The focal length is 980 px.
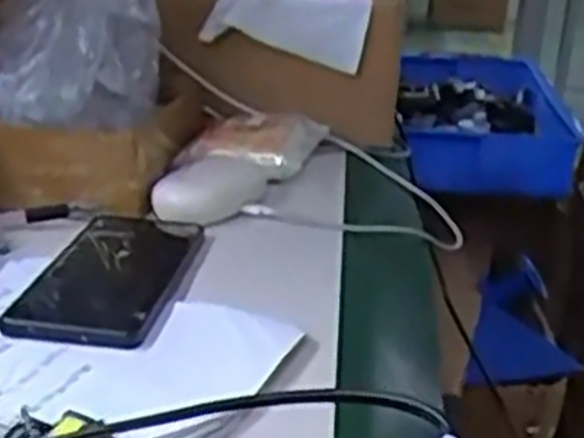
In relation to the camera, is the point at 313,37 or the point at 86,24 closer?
the point at 86,24

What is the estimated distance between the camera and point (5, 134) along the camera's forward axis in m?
0.663

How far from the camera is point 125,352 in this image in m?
0.489

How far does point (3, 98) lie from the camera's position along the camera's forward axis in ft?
2.089

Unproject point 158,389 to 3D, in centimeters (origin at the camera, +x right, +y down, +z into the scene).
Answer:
(-6.4, 8.1, 46.4)

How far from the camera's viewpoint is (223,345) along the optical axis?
1.615 feet

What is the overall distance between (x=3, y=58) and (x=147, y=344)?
252 millimetres

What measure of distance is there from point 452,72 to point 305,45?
3.269 feet

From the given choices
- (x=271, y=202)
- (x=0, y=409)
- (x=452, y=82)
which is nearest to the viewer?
(x=0, y=409)

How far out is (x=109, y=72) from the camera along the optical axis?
683mm

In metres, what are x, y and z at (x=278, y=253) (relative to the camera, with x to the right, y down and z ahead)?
(-0.009, 0.025, 0.699)

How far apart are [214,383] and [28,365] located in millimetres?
94

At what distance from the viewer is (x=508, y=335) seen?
3.395 feet

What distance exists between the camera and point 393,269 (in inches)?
25.75

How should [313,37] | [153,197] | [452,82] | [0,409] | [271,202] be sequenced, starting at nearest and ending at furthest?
[0,409], [153,197], [271,202], [313,37], [452,82]

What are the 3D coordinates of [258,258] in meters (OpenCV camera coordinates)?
(-0.023, 0.027, 0.683)

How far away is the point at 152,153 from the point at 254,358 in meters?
0.239

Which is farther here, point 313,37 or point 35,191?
point 313,37

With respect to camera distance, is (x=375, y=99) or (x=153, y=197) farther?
(x=375, y=99)

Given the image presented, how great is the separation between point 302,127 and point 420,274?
0.181 m

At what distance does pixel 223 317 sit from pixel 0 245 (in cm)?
16.6

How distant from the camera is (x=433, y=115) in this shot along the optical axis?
1.711m

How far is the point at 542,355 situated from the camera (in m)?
1.016
